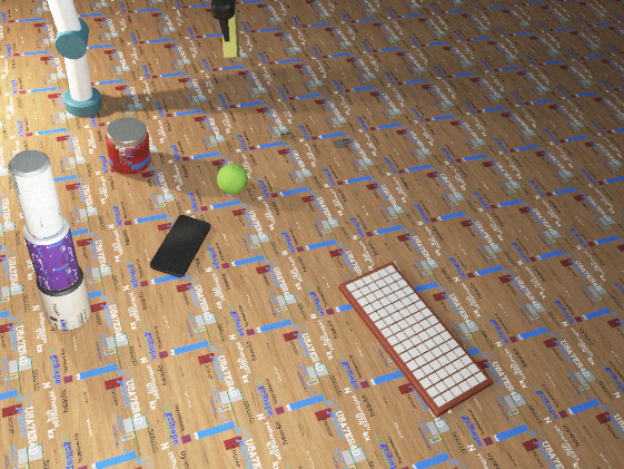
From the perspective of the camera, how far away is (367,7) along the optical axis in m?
1.966

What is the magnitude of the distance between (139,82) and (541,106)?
3.493 ft

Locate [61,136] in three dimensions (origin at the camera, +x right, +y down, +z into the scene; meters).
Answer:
(-0.561, -0.219, 1.412)

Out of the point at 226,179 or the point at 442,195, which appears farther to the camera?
the point at 442,195

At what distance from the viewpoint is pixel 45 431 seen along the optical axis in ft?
3.215

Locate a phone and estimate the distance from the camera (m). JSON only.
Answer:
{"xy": [180, 246], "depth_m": 1.242}

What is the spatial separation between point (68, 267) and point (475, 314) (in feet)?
2.456

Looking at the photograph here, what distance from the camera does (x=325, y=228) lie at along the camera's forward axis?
1335 millimetres

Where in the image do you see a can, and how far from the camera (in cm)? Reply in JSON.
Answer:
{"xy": [67, 304], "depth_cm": 104.1}

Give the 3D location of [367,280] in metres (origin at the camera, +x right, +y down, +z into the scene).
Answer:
(0.108, 0.088, 1.239)

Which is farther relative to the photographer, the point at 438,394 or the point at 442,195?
the point at 442,195

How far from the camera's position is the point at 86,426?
99.5 centimetres

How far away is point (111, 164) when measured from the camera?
4.421 feet

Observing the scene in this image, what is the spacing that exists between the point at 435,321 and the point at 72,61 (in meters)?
0.938

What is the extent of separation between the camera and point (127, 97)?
1530 mm

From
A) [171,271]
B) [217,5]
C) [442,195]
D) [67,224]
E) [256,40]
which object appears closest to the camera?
[67,224]

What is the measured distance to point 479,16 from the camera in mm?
2020

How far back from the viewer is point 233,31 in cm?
137.7

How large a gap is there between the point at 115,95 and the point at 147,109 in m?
0.095
